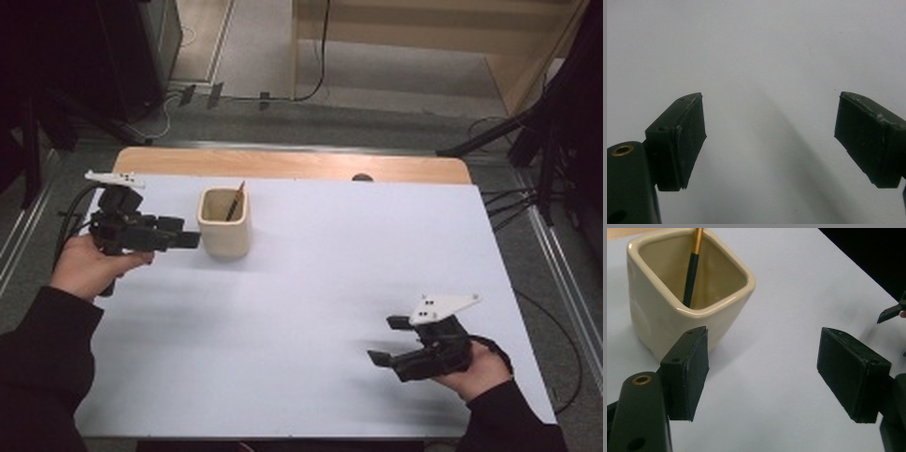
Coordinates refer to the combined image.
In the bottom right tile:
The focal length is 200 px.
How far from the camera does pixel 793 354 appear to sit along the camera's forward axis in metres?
0.30

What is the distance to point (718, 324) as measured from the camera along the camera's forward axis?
0.552 ft

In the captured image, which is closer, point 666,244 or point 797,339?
point 666,244

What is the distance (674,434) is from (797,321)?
0.24 metres

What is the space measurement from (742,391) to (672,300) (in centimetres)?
14.4

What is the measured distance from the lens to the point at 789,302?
1.176ft

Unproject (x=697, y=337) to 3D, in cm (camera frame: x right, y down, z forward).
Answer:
(-2.7, -0.1, 9.0)

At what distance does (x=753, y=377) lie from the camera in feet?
0.83

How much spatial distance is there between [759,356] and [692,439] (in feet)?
0.42

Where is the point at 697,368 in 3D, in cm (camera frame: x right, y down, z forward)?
(-2.5, 1.2, 8.6)

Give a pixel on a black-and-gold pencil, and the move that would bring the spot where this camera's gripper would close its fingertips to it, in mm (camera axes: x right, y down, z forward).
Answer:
(692, 267), offset (-59, -70, 59)

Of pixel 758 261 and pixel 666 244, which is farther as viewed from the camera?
pixel 758 261

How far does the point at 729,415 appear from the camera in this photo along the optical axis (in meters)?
0.22

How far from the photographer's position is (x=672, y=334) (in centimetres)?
15.2

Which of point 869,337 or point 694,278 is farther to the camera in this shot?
point 869,337

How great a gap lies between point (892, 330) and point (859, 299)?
0.10 metres

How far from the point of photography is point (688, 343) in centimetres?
8.5

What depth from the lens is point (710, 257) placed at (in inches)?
7.45
